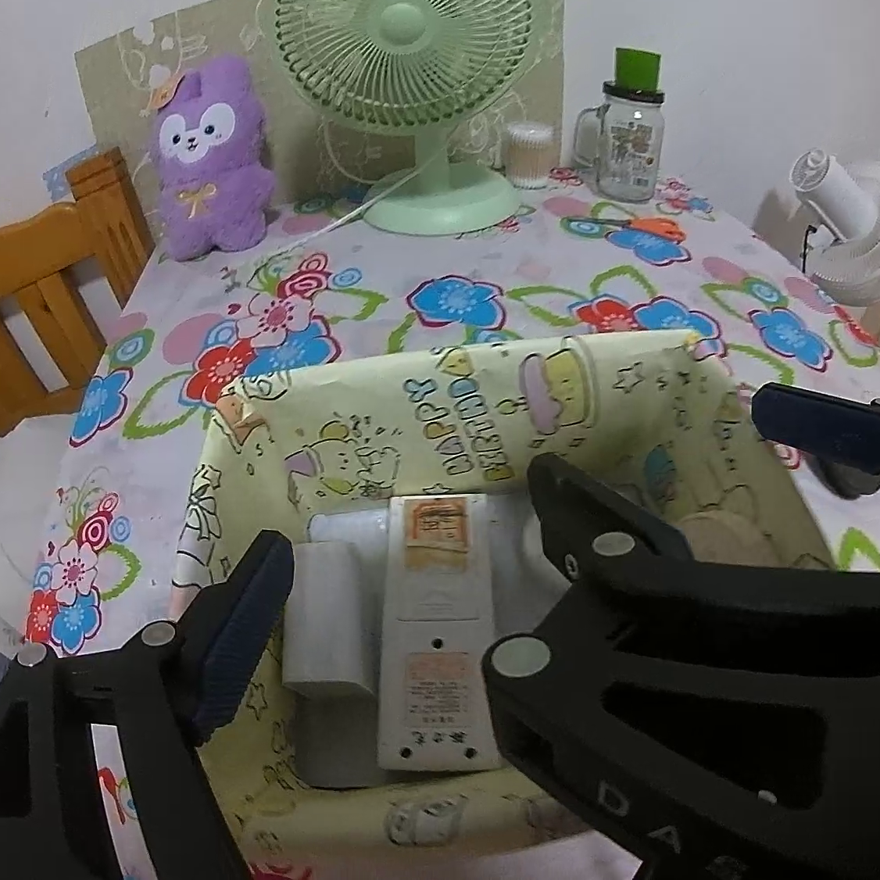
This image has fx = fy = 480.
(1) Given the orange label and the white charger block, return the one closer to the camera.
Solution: the white charger block
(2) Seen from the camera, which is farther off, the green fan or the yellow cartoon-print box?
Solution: the green fan
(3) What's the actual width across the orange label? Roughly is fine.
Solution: 27 mm
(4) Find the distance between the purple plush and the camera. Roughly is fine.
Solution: 393 mm
